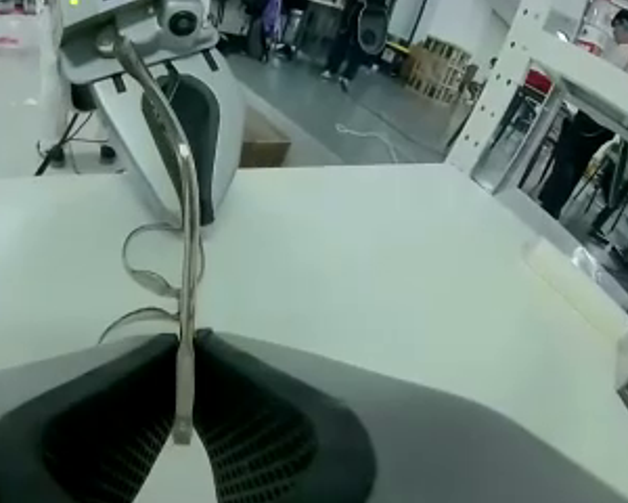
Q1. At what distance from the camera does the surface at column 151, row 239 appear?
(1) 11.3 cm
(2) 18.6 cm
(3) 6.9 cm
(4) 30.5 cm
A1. 2

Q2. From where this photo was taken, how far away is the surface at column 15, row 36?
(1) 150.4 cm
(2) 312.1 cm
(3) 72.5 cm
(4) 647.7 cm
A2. 1

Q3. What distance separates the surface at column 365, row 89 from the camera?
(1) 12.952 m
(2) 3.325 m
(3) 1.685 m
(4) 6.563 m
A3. 2

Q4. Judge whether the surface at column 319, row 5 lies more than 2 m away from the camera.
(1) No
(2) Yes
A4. 2

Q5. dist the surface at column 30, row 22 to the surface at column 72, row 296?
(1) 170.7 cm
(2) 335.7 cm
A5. 2

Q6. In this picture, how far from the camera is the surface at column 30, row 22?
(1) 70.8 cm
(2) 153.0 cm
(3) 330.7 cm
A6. 2

